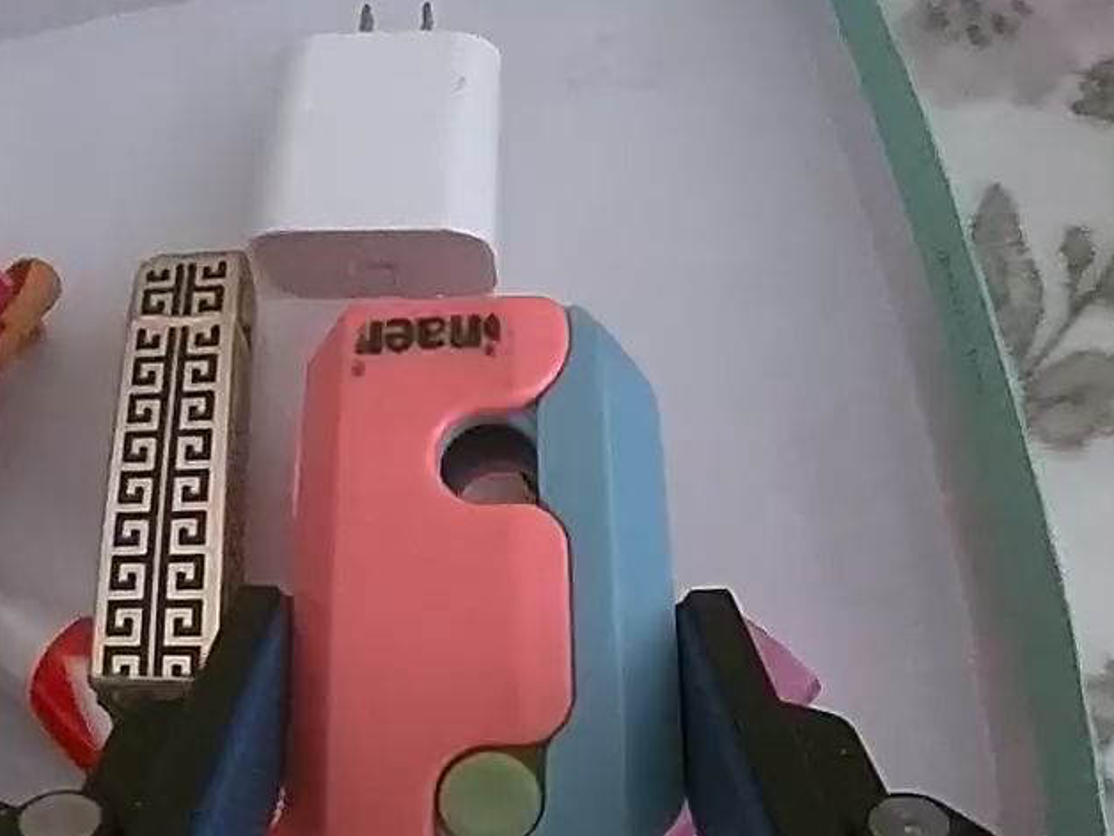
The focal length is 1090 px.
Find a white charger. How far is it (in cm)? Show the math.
Position in the image: (385, 130)
Opposite edges: (270, 150), (497, 155)
Span in the image = √((497 - 270)² + (155 - 150)²) = 227 px
Actual span ≈ 4.0 cm
Depth = focal length · actual span / span in the image = 1090 · 4.0 / 227 = 19.2 cm
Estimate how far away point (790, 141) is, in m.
0.210
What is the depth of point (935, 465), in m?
0.182
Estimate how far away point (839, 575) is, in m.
0.177
